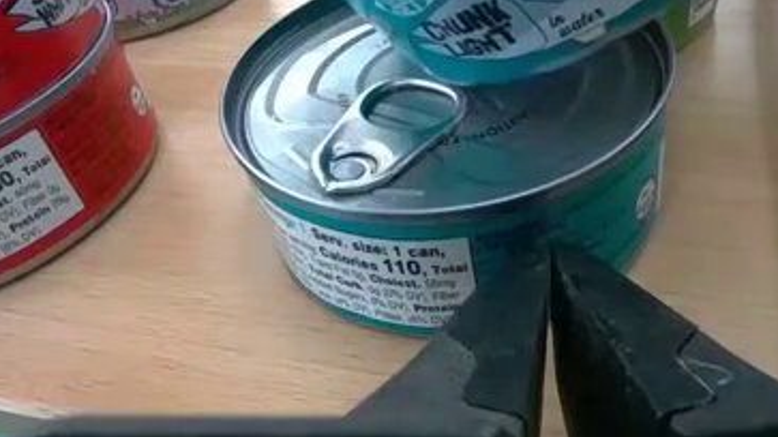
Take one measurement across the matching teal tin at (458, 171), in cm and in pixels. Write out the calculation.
Physical span ≈ 7.6 cm
Edges: (232, 152), (661, 189)
Apparent span = √((661 − 232)² + (189 − 152)²) = 431 px
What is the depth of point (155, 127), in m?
0.18
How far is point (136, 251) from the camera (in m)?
0.15
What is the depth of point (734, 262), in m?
0.13
